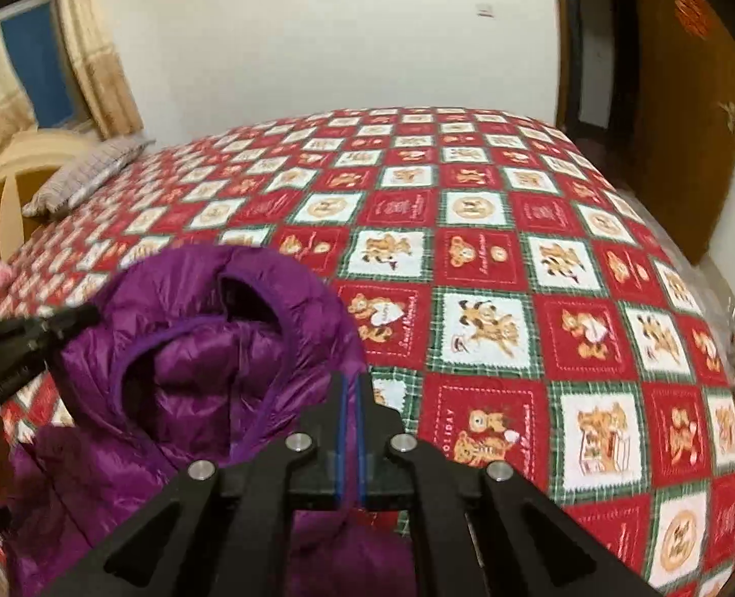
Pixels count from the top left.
How far is pixel 544,444 from me, looking through this camera? I need it in centimetres. Leave out the unit.
=> 16.9
So which is further, pixel 483,171 or pixel 431,46?
=> pixel 431,46
How far does the camera sit from pixel 202,211? I need it in centimetres. Leave out the unit.
=> 45.4
Is the camera more than 10 cm away from pixel 438,383?
=> yes
Does pixel 556,105 lie beyond 81 cm of the camera?
=> yes
